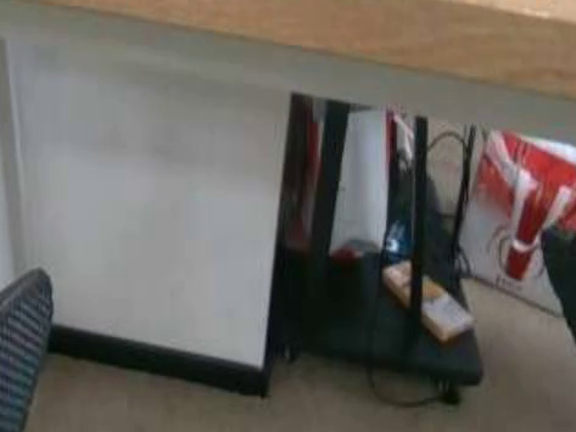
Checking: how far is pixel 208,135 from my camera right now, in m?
0.918 m
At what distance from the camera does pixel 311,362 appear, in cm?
118.2 cm
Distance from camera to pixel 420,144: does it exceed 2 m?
No
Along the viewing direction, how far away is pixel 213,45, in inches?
8.6 in
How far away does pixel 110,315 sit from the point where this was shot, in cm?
105.4 cm
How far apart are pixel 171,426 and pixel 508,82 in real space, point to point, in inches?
35.6 in
